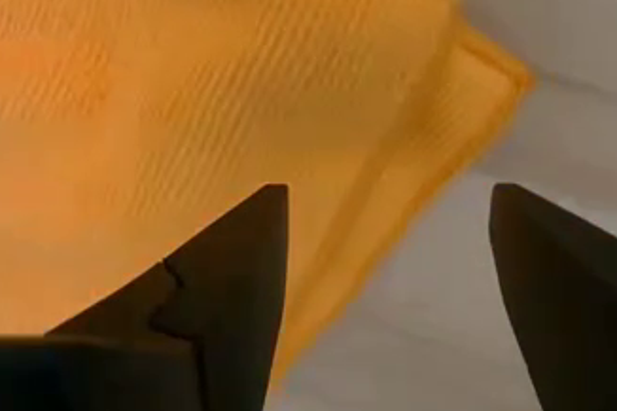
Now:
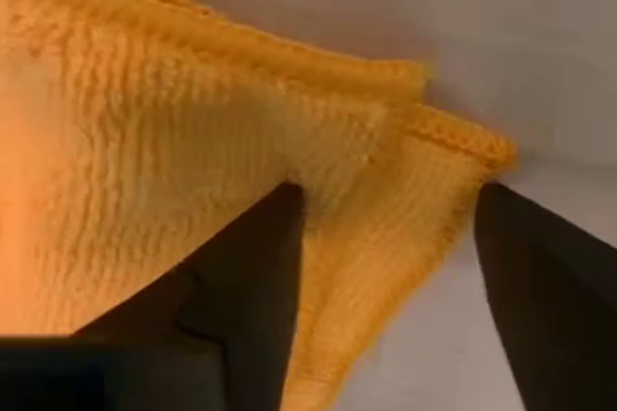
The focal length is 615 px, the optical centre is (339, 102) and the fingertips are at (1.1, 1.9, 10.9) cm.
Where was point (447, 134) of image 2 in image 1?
[486, 52]
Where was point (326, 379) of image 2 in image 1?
[351, 270]
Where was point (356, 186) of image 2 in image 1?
[410, 95]
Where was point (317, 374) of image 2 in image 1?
[345, 262]
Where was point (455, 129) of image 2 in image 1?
[490, 51]
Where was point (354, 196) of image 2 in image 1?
[407, 103]
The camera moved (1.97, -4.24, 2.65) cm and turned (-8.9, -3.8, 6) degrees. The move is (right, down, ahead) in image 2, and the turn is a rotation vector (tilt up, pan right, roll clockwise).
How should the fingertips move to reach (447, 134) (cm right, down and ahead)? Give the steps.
In image 1: (486, 52)
Lens distortion: small
Without the rotation = (486, 52) rotated by (8.9, 3.8, -6) degrees = (523, -66)
Parallax in y = -66 - 134 = -200 px
Pixels from centre = -66 - 102 = -168 px
Depth = (focal length × move down - pixels from centre × move ahead) / parallax = (615 × (-4.24) - (-168) × 2.65) / (-200) = (-2607.6 - (-445.2)) / (-200) = -2162.4 / (-200) = 10.8 cm
Right of the camera = (x - centre x) × depth / focal length = (447 - 339) × 10.8 / 615 = 1.9 cm
Down from the camera = (y - centre y) × depth / focal length = (134 - 102) × 10.8 / 615 = 0.6 cm
Offset = (right, down, depth) - fingertips = (1.9, 0.6, 10.8) - (1.1, 1.9, 10.9) = (0.8, -1.3, -0.1) cm
Between the fingers? maybe
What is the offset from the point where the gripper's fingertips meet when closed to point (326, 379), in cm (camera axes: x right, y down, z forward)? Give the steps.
In image 1: (351, 270)
Lens distortion: small
Without the rotation = (351, 270) rotated by (8.9, 3.8, -6) degrees = (403, 167)
Parallax in y = 167 - 379 = -212 px
Pixels from centre = 167 - 102 = 65 px
Depth = (focal length × move down - pixels from centre × move ahead) / parallax = (615 × (-4.24) - 65 × 2.65) / (-212) = (-2607.6 - 172.25) / (-212) = -2779.85 / (-212) = 13.1 cm
Right of the camera = (x - centre x) × depth / focal length = (326 - 339) × 13.1 / 615 = -0.3 cm
Down from the camera = (y - centre y) × depth / focal length = (379 - 102) × 13.1 / 615 = 5.9 cm
Offset = (right, down, depth) - fingertips = (-0.3, 5.9, 13.1) - (1.1, 1.9, 10.9) = (-1.4, 4.0, 2.2) cm
Between the fingers? no
